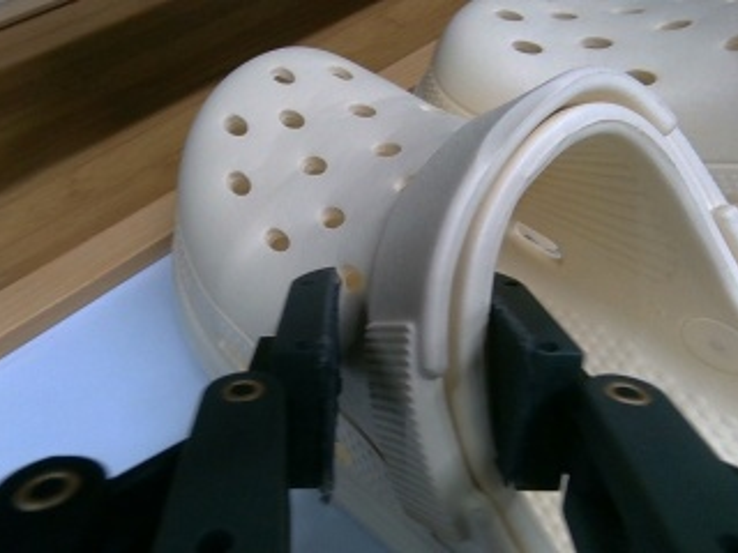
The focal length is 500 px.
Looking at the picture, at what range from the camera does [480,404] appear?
0.082m

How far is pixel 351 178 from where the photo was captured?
0.119 metres

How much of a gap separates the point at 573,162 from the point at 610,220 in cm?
2.1

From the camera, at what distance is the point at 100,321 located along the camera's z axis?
186 millimetres

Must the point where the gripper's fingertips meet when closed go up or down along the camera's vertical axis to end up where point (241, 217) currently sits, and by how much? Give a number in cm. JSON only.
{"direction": "up", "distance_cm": 2.2}

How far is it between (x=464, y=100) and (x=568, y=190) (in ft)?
0.204

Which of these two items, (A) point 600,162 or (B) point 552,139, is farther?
(A) point 600,162

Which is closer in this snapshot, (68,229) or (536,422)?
(536,422)

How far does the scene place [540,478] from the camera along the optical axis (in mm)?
75

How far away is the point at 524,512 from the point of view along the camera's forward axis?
0.262 feet

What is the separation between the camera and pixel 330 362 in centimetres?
7.4

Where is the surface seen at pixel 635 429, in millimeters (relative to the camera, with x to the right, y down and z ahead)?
(32, 19, 61)

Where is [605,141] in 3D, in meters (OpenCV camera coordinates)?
(0.047, -0.027, 0.100)

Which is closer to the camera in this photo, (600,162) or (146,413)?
(600,162)

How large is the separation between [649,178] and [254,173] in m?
0.091

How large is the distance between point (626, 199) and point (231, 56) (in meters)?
0.229

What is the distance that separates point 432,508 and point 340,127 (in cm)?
10.1

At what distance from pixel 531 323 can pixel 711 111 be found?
123 millimetres

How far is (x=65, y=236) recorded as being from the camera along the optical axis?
202 millimetres

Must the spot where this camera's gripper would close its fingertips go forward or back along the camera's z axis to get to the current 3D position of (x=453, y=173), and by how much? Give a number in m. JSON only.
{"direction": "back", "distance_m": 0.028}

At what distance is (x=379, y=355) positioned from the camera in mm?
88

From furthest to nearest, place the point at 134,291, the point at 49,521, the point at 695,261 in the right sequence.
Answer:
the point at 134,291 > the point at 695,261 > the point at 49,521

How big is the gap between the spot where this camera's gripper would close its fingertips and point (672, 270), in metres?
0.063

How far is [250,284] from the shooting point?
11.4cm

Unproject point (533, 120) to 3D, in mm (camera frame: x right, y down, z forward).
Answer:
(28, -27, 86)

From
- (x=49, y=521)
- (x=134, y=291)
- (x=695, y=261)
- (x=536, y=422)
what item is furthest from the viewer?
(x=134, y=291)

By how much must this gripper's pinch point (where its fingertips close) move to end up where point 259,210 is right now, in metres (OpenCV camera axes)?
(-0.034, -0.024, 0.009)
